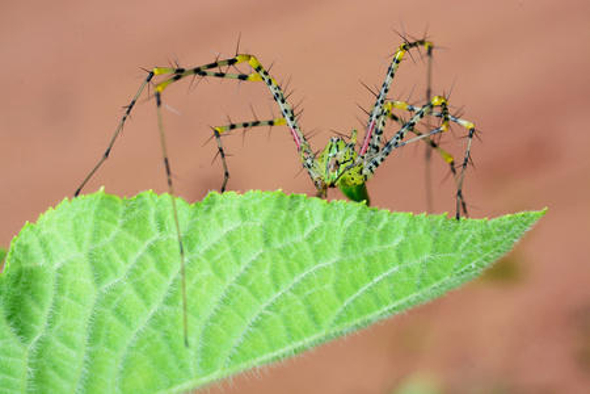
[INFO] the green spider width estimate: 4.0 centimetres.
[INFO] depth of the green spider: 11.9 centimetres.
